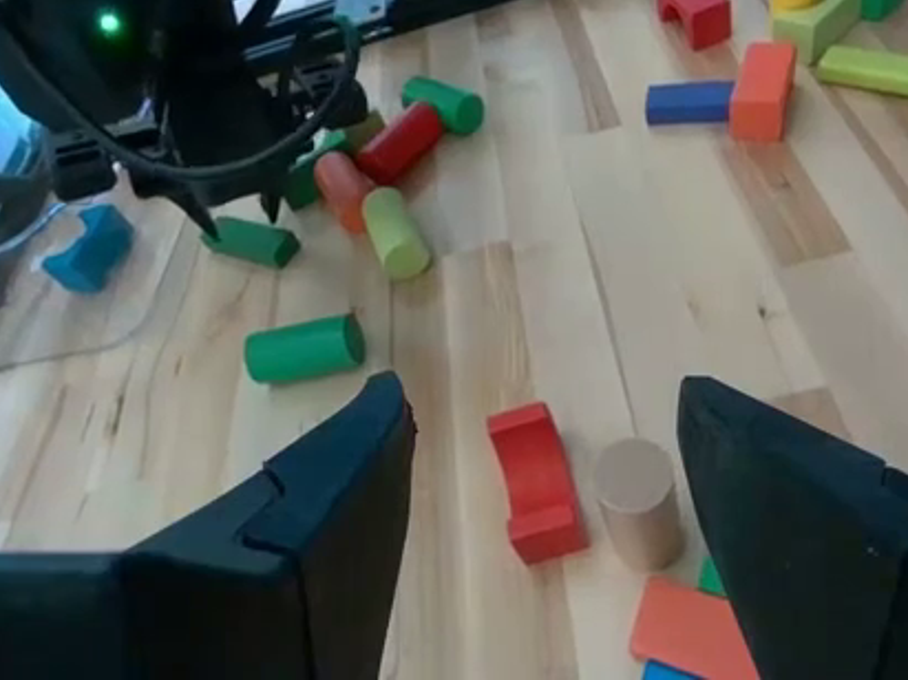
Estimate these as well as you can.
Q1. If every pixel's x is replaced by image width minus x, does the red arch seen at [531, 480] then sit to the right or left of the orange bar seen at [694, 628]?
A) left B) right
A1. B

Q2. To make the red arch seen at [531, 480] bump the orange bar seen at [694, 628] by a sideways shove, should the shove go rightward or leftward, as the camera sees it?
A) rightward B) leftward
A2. A

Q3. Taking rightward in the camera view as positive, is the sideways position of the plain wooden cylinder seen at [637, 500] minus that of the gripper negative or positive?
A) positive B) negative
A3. A

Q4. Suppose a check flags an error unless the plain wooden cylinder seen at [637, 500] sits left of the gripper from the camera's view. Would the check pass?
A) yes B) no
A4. B

